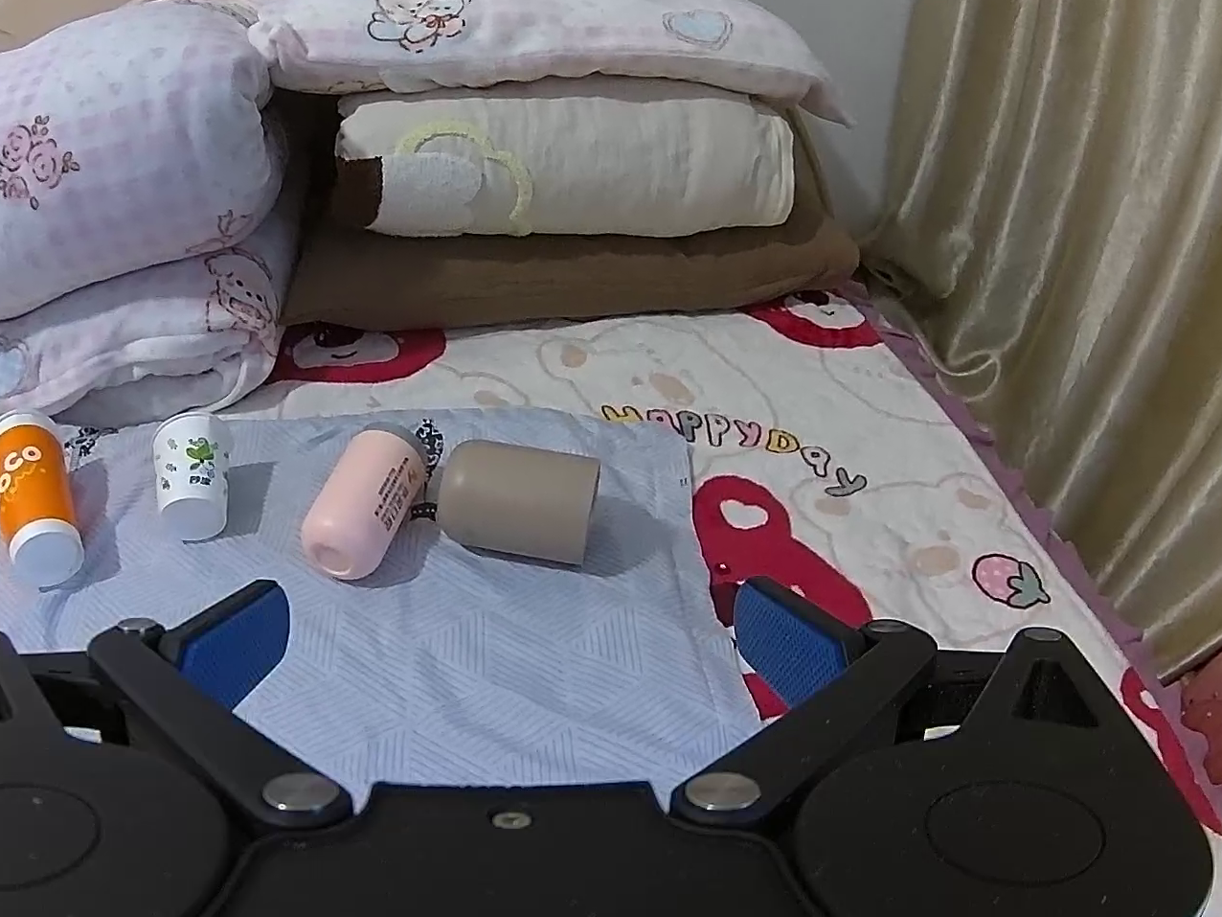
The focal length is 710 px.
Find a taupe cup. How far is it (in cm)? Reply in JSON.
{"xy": [524, 503], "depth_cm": 46.3}
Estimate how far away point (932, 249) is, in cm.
108.1
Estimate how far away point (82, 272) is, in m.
0.54
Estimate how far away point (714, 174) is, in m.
0.67
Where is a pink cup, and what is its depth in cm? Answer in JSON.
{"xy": [366, 503], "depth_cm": 46.8}
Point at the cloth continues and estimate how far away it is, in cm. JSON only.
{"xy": [471, 680], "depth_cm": 42.4}
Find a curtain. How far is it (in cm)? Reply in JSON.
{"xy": [1084, 144], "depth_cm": 68.8}
